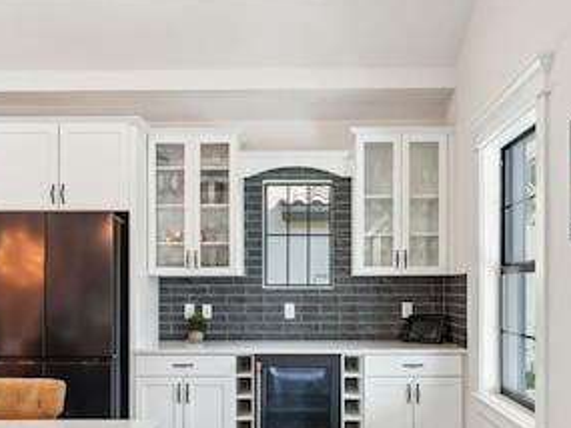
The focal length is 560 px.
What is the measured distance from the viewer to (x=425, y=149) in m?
4.29

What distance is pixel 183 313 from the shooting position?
14.8ft

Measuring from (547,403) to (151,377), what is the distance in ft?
8.44

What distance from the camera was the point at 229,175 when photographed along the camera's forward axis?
4306 millimetres

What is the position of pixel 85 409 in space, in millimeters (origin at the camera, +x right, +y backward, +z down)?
(-1318, -3593, 1296)

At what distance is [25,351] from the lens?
364 centimetres

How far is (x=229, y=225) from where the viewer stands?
4.26m

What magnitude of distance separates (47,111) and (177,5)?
1.39 meters

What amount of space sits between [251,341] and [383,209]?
1.46 m

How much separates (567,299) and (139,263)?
2.83 m

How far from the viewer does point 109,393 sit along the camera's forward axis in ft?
11.9

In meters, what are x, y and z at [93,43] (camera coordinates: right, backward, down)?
(-1.30, -4.04, -1.13)

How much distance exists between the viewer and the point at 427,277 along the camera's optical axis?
4483mm

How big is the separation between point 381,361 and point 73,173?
251cm

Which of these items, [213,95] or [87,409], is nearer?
[87,409]

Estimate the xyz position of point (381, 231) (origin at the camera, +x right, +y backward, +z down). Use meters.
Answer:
(0.73, -4.27, 0.15)

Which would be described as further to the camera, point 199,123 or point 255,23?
point 199,123

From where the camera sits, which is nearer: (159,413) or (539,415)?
(539,415)

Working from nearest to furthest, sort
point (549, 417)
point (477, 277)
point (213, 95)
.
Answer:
point (549, 417), point (477, 277), point (213, 95)

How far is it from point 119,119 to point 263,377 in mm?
2050

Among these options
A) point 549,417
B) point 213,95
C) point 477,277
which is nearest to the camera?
point 549,417

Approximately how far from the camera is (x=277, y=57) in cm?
412

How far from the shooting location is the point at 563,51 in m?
2.41
